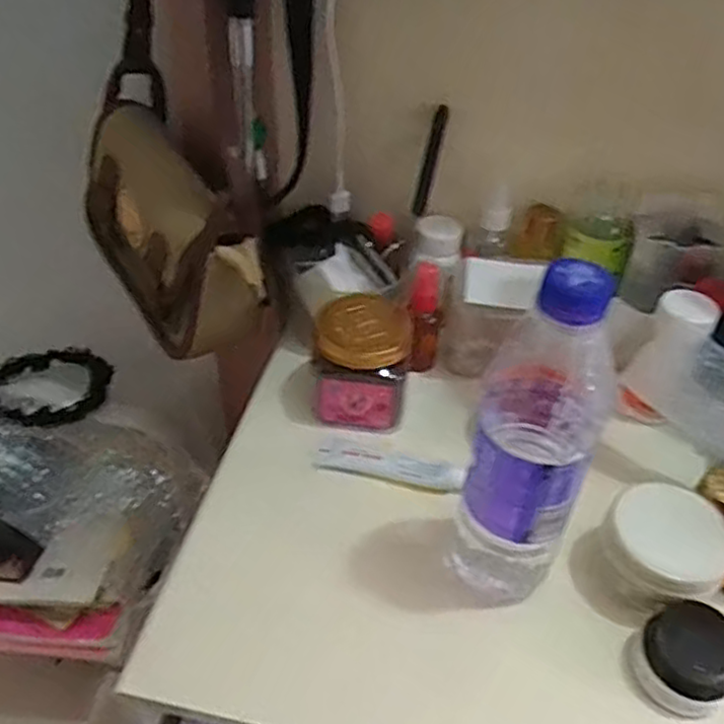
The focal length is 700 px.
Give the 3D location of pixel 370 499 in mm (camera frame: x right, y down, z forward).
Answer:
(6, 95, 485)

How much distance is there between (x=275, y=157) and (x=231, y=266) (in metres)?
0.125

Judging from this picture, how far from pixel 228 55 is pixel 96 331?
0.935m

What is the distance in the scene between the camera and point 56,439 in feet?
2.162

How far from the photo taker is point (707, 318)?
0.479 m

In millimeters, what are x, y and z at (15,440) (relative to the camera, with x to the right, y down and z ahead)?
(-319, 72, 646)

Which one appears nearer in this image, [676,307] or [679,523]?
[679,523]

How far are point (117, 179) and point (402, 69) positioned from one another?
0.785ft

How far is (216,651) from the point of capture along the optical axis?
42.3 cm

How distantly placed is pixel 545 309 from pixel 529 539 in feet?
0.461

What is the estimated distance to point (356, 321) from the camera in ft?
1.651

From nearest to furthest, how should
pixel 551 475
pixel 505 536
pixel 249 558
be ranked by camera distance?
pixel 551 475, pixel 505 536, pixel 249 558

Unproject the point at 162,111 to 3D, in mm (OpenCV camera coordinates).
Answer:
(-164, -207, 578)

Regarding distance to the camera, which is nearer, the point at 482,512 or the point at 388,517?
the point at 482,512

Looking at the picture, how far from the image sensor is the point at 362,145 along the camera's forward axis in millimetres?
533

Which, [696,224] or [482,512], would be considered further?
[696,224]

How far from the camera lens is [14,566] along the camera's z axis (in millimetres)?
700

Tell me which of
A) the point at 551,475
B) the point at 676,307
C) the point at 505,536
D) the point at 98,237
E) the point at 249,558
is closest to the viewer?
the point at 551,475

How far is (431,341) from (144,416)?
0.972 feet

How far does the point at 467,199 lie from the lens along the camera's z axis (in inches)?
23.26

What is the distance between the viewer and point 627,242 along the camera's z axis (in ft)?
1.763

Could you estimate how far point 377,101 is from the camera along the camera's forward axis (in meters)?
0.518

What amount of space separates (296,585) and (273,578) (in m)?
0.016
